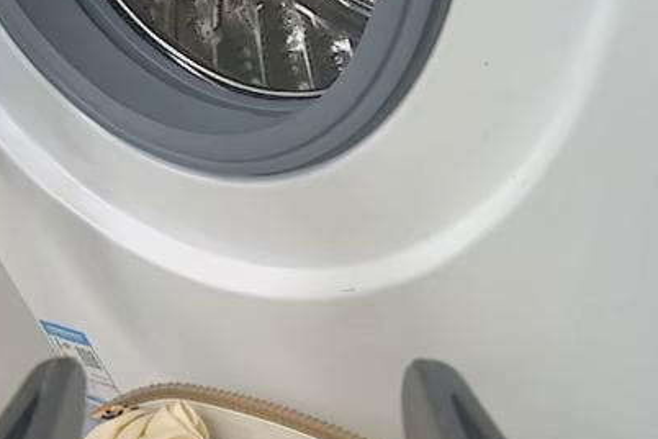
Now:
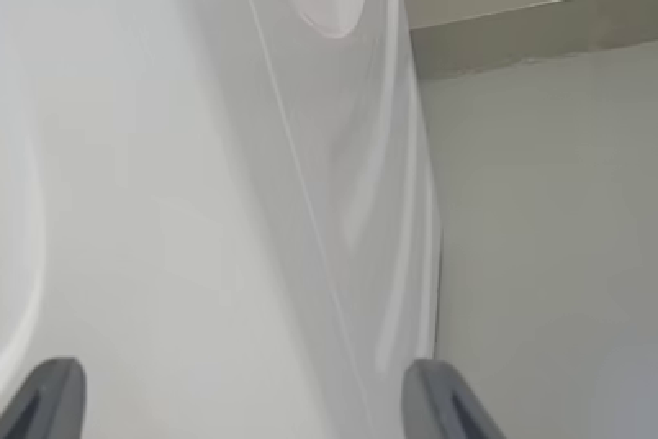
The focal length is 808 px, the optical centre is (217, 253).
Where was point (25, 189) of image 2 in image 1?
[574, 59]
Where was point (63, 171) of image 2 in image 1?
[636, 43]
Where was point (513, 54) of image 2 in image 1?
out of view
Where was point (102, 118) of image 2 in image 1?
out of view
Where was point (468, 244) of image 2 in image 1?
out of view
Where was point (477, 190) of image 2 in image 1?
out of view
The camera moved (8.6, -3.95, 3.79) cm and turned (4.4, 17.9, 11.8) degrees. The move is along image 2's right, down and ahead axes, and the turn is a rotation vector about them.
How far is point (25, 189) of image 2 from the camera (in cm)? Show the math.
In image 1: (574, 59)
Lens distortion: small
With the camera's turn undone = (574, 59) rotated by (-4.4, -17.9, -11.8) degrees = (263, 97)
Disparity in x = 263 − 25 = 238 px
Pixels from centre = 263 − 217 = 46 px
Depth = (focal length × move right − pixels from centre × move ahead) ÷ disparity = (808 × 8.6 − 46 × 3.79) ÷ 238 = (6948.8 − 174.34) ÷ 238 = 6774.46 ÷ 238 = 28.5 cm
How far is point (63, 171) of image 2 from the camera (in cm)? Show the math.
In image 1: (636, 43)
Lens distortion: small
With the camera's turn undone = (636, 43) rotated by (-4.4, -17.9, -11.8) degrees = (311, 77)
Disparity in x = 311 − 63 = 248 px
Pixels from centre = 311 − 217 = 94 px
Depth = (focal length × move right − pixels from centre × move ahead) ÷ disparity = (808 × 8.6 − 94 × 3.79) ÷ 248 = (6948.8 − 356.26) ÷ 248 = 6592.54 ÷ 248 = 26.6 cm
